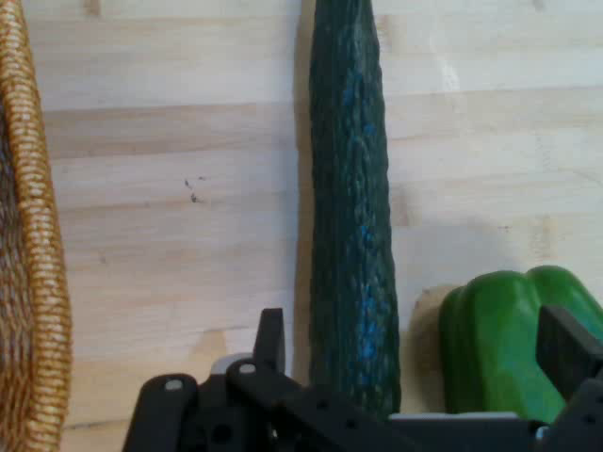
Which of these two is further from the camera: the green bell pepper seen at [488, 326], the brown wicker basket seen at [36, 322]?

the green bell pepper

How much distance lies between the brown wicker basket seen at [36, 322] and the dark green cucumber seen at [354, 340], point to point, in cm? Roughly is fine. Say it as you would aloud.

twelve centimetres

